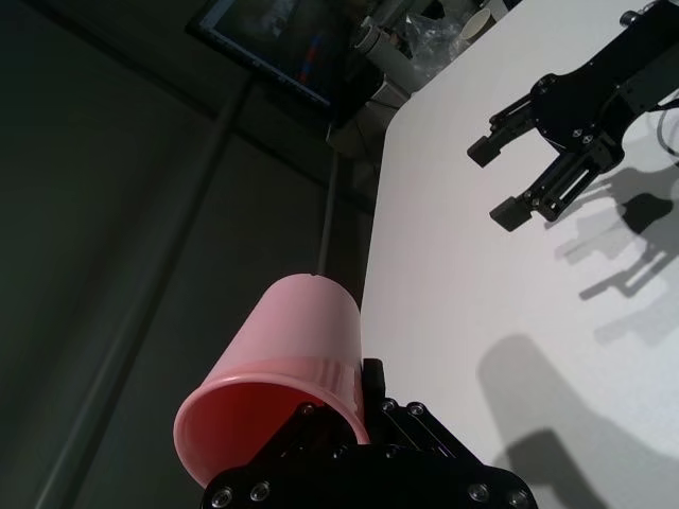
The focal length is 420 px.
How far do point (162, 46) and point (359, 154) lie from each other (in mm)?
745

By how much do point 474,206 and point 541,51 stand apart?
0.712ft

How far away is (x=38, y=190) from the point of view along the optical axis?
2.855ft

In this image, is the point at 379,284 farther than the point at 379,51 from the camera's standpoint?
No

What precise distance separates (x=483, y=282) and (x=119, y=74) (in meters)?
1.201

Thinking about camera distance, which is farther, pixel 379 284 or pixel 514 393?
pixel 379 284

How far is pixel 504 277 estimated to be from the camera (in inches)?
15.37

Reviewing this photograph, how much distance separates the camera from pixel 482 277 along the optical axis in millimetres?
413

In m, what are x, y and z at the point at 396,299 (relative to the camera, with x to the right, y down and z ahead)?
(0.074, 0.056, 0.513)

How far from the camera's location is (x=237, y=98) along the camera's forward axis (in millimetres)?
1092

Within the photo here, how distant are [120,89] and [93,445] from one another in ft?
3.199

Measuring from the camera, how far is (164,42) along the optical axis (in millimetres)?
1365

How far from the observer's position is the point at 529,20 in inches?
21.78

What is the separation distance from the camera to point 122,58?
120.8cm

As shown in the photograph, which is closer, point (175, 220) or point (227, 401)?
point (227, 401)

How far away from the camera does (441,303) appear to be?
1.455 feet

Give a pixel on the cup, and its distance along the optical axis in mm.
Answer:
[285,355], 136 mm

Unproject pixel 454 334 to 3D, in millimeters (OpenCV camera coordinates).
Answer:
(116, 79, 407)
